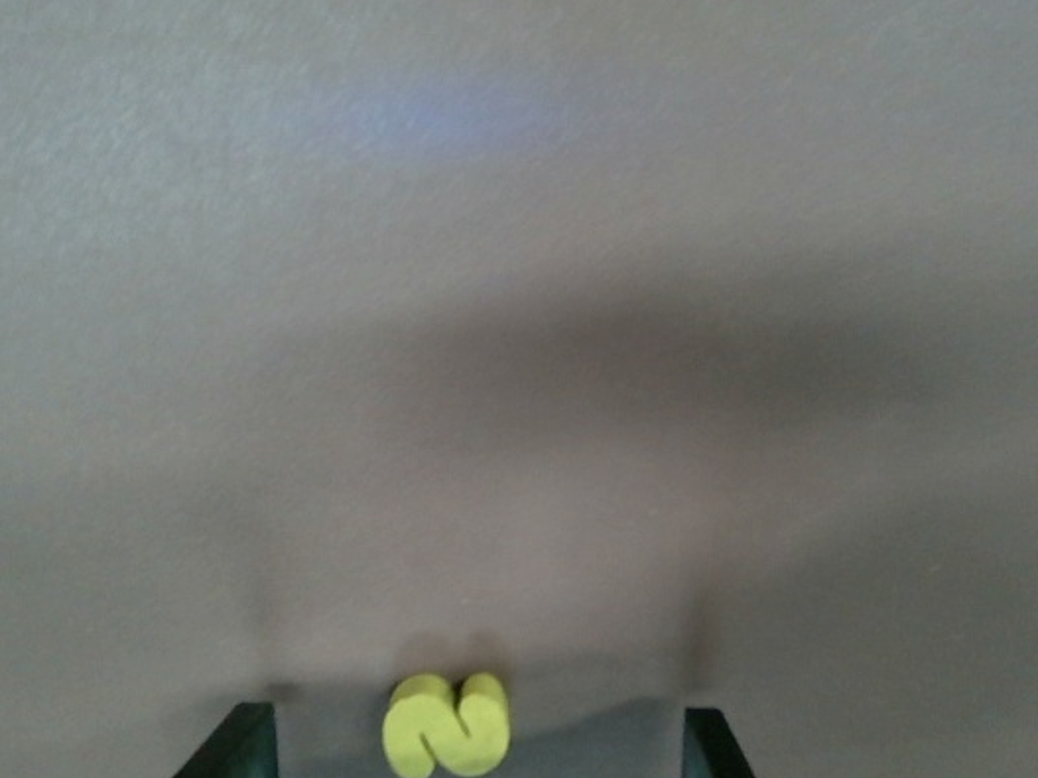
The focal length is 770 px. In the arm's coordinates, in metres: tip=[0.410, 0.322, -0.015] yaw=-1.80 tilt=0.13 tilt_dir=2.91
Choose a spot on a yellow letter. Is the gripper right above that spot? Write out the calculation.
Yellow letter: pixel (424, 731)
Spot straight below the gripper: (486, 731)
Error right in the image ≈ -0.011 m
Error up in the image ≈ 0.010 m
Image right, in the arm's axes = (cos(yaw), sin(yaw)) = (cos(-1.80), sin(-1.80)) = (-0.227, -0.974)
Image up, in the arm's axes = (-sin(yaw), cos(yaw)) = (0.974, -0.227)
Move = error right × image right + error up × image up = -0.011 × (-0.227, -0.974) + 0.010 × (0.974, -0.227) = (0.012, 0.008) m
Goal = tip + move = (0.410, 0.322) + (0.012, 0.008) = (0.422, 0.330) m
Distance to move = √(0.012² + 0.008²) = 0.014 m
Lined up (within 0.02 m)? 0.014 < 0.02, so yes
